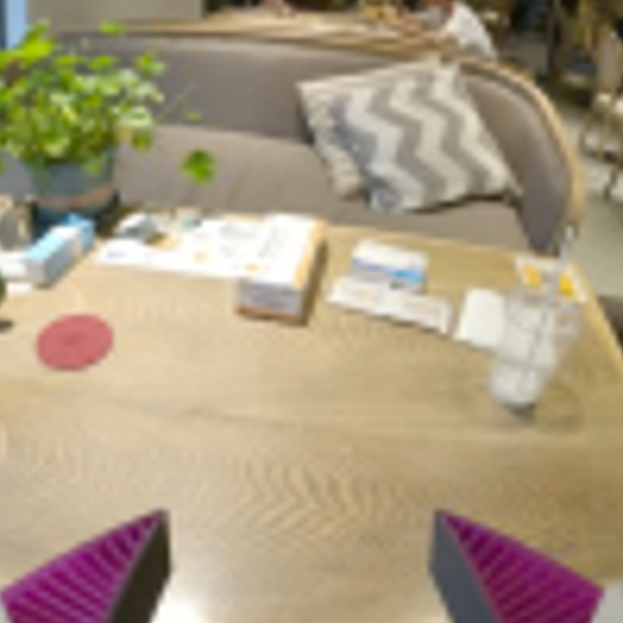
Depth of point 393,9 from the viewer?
About 289 cm.
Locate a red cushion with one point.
No red cushion in this image.
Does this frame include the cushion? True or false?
True.
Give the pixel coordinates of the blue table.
Not in the image.
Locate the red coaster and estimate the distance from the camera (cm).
72,342, 56 cm
